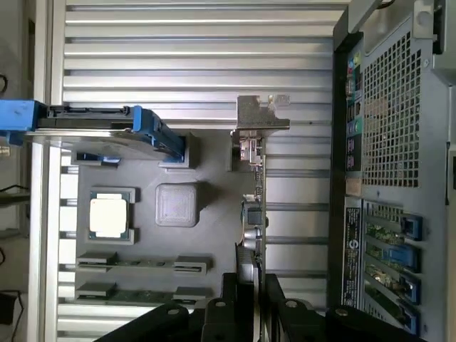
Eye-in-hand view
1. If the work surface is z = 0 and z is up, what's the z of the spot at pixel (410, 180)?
approx. 13.7 cm
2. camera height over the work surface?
approx. 33.4 cm
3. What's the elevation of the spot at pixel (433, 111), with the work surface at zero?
approx. 16.2 cm
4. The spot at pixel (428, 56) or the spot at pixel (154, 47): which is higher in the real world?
the spot at pixel (428, 56)
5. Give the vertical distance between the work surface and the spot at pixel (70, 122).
approx. 15.7 cm
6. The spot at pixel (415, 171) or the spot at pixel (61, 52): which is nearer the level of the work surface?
the spot at pixel (61, 52)
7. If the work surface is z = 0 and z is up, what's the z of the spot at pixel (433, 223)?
approx. 16.3 cm
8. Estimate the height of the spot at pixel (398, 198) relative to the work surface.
approx. 12.2 cm
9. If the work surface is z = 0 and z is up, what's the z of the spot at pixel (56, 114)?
approx. 15.7 cm
